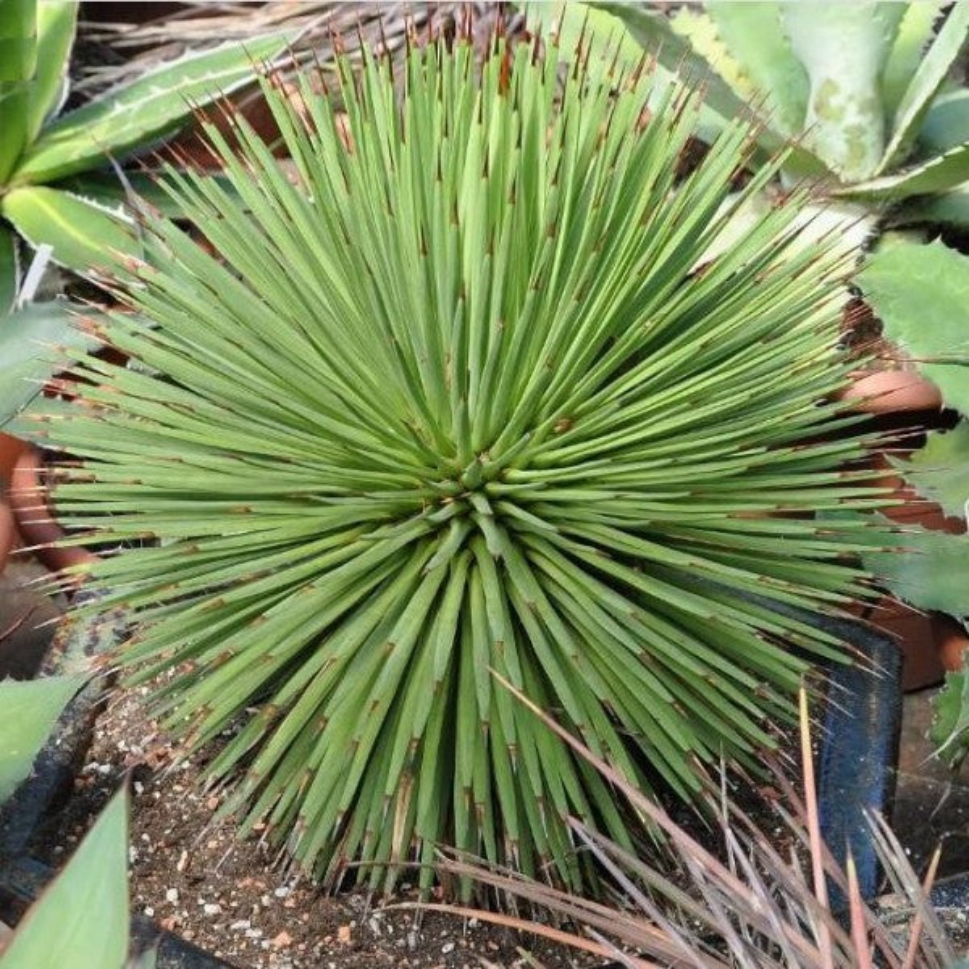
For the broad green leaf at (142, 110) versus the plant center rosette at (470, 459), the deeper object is the broad green leaf.
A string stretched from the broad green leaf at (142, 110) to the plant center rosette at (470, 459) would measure 424 mm.
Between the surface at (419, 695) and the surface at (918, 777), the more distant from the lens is the surface at (918, 777).
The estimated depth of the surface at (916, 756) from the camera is 1073 mm.
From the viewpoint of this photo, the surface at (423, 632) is 775 mm away.
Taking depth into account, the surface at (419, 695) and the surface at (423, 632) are 29 mm apart.
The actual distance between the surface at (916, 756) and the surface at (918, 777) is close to 49 mm.
